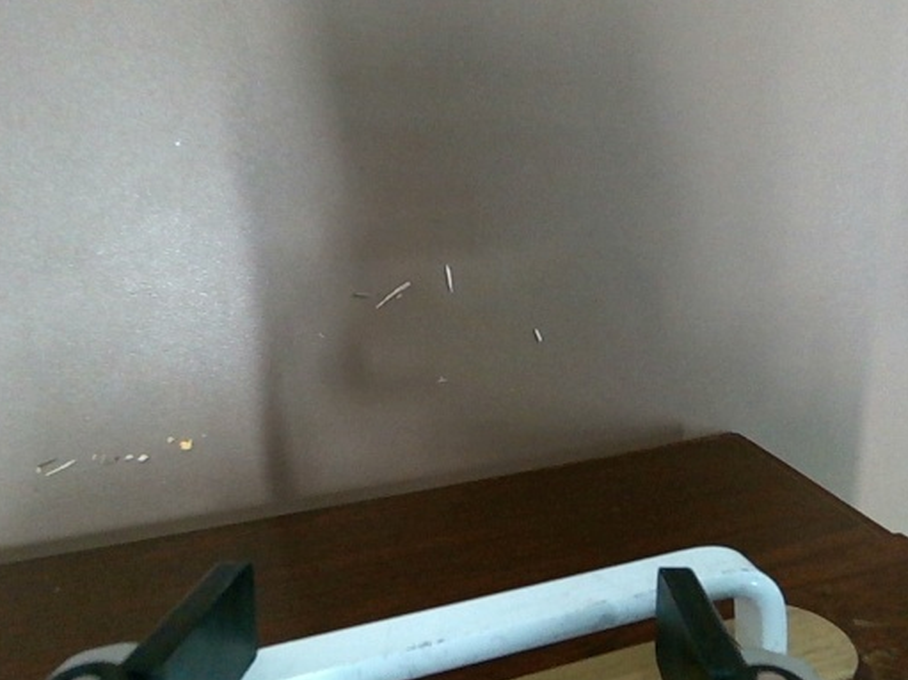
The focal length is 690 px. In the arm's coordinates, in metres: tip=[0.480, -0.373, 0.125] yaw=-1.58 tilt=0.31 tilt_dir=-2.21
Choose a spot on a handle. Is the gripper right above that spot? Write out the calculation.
Handle: at (510, 625)
Where the gripper would land: (454, 583)
Gap right in the image ≈ 0.009 m
Gap up in the image ≈ -0.002 m
Image right, in the arm's axes = (cos(yaw), sin(yaw)) = (cos(-1.58), sin(-1.58)) = (-0.009, -1.000)
Image up, in the arm's axes = (-sin(yaw), cos(yaw)) = (1.000, -0.009)
Move = gap right * image right + gap up * image up = 0.009 * (-0.009, -1.000) + (-0.002) * (1.000, -0.009) = (-0.002, -0.009) m
Goal = tip + move = (0.480, -0.373) + (-0.002, -0.009) = (0.478, -0.382) m
Length of the move = sqrt((-0.002)^2 + (-0.009)^2) = 0.009 m
Lined up (within 0.02 m)? 0.009 < 0.02, so yes
